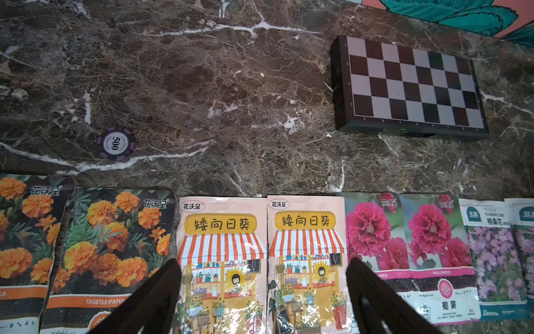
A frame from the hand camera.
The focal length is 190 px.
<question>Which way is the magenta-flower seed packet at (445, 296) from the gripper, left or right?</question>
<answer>I'm going with right.</answer>
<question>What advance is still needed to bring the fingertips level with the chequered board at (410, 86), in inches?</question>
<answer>I'd say 10.4 inches.</answer>
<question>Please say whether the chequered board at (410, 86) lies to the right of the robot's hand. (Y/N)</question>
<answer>Y</answer>
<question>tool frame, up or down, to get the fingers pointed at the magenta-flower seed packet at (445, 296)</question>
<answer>Move down.</answer>
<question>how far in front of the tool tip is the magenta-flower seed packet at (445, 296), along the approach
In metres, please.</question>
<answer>Estimated 0.100 metres.</answer>
